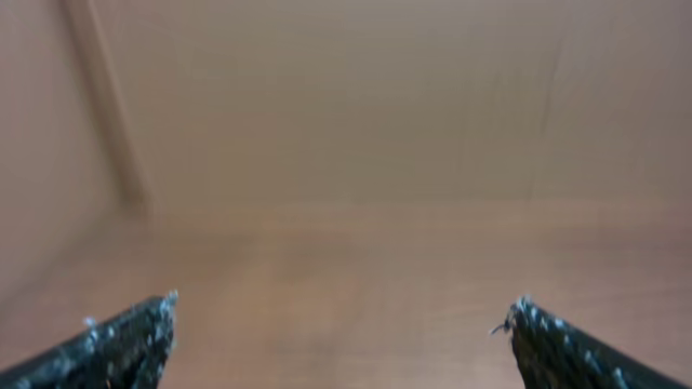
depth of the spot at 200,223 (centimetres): 69.7
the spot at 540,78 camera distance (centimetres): 61.4
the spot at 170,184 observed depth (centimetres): 77.0
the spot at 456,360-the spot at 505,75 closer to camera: spot at 456,360
